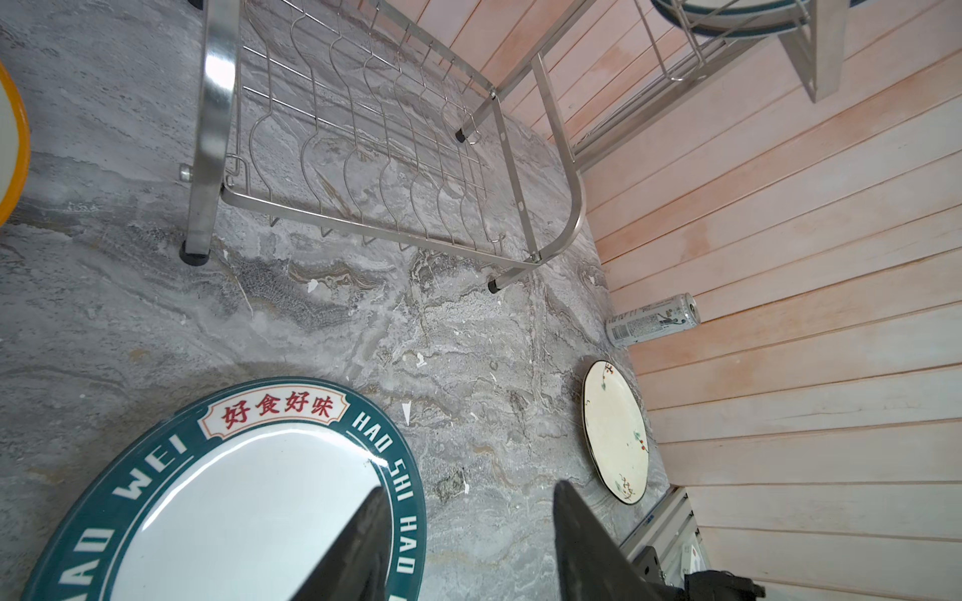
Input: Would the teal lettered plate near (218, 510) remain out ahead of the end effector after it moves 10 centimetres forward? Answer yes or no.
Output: No
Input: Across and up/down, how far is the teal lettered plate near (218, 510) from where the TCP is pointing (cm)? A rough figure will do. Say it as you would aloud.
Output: Left by fifteen centimetres and down by eleven centimetres
